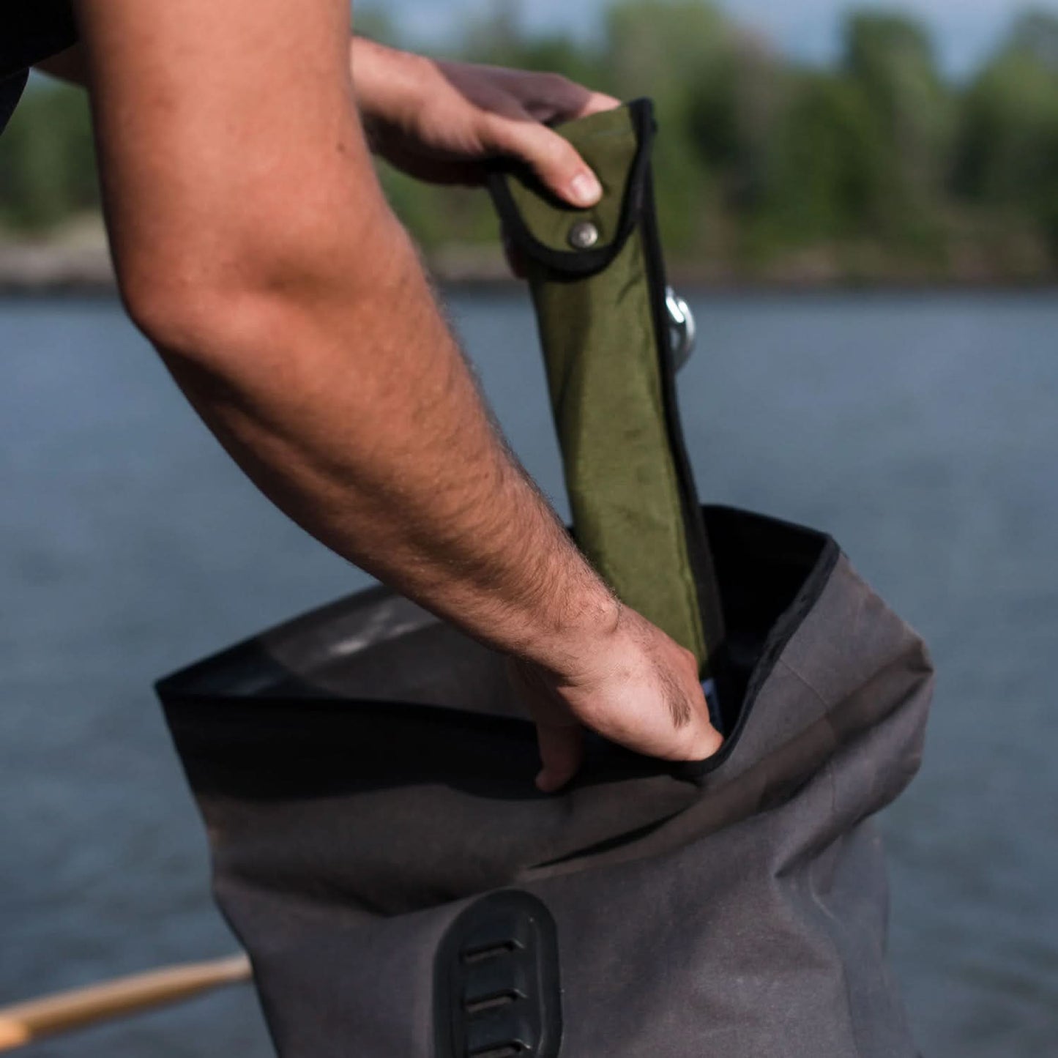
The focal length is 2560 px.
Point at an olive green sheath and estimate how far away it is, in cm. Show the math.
Position in the image: (617, 375)
Endpoints: (570, 125), (706, 671)
Size in the image = √((706 − 570)² + (671 − 125)²) = 563 px
Real size ≈ 32.0 cm
Depth = focal length × real size ÷ size in the image = 2560 × 32.0 ÷ 563 = 145.5 cm
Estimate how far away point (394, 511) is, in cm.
115.9
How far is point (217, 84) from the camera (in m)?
1.057
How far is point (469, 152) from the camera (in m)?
1.550
